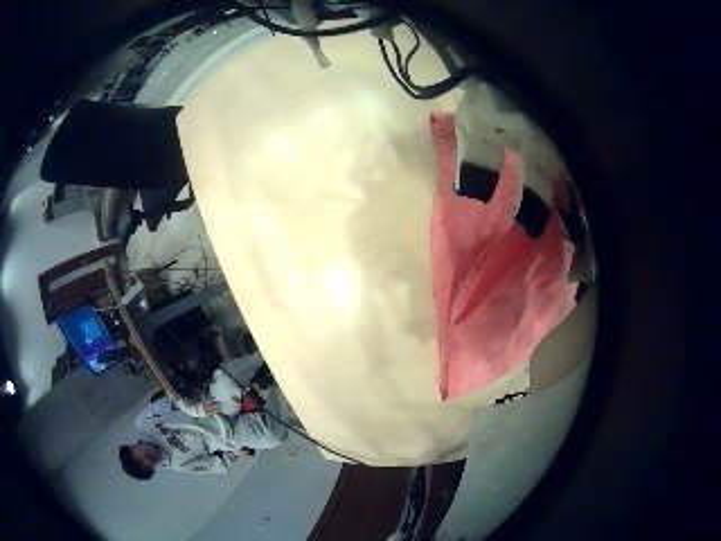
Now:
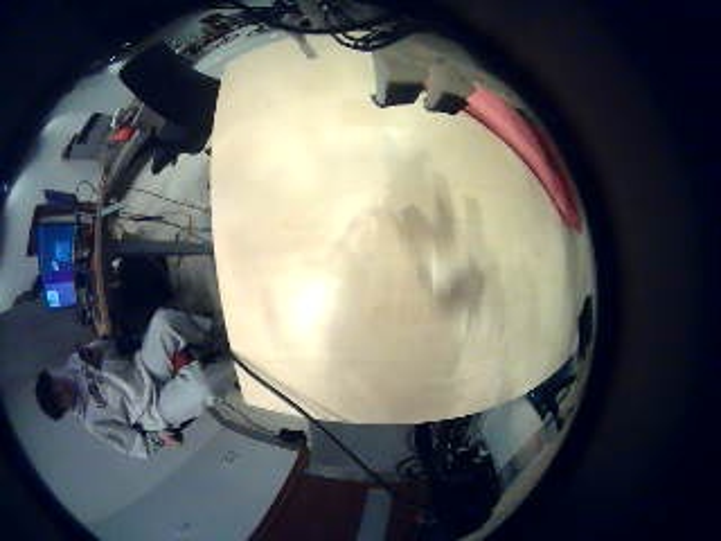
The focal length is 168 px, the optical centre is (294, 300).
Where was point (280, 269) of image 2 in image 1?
[345, 424]
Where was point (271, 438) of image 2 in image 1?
hidden
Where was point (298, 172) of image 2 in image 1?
[355, 386]
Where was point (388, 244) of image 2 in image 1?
[414, 423]
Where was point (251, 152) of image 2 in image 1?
[301, 353]
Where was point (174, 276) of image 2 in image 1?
[204, 305]
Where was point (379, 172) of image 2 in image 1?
[421, 393]
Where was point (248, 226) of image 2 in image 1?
[316, 403]
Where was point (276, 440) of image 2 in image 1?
hidden
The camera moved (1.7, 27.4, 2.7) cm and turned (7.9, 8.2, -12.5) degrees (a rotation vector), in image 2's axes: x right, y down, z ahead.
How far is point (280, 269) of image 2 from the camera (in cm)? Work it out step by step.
In image 1: (345, 424)
Lens distortion: too large to triangulate
Depth by eye ≈ 17.6 cm
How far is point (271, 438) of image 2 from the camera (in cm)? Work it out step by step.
In image 1: hidden, so can't triangulate
Depth by eye ≈ 130.0 cm
